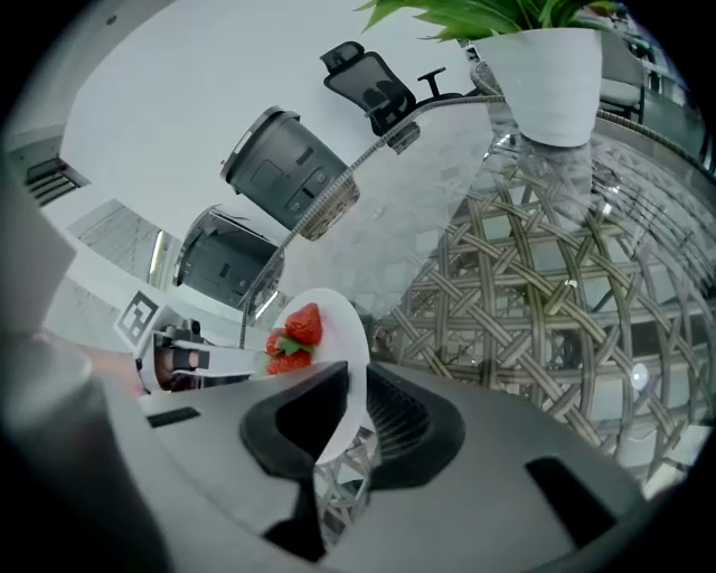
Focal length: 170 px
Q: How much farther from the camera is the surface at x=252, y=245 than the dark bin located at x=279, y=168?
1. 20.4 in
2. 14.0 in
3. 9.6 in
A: 2. 14.0 in
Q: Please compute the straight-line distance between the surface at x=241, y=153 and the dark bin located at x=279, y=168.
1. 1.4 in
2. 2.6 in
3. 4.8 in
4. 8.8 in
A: 4. 8.8 in
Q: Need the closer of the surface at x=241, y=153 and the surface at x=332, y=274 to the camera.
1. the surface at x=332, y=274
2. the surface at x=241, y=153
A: 1. the surface at x=332, y=274
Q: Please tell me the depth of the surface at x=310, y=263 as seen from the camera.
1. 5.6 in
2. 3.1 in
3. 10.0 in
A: 3. 10.0 in
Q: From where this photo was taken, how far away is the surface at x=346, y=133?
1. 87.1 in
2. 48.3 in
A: 2. 48.3 in
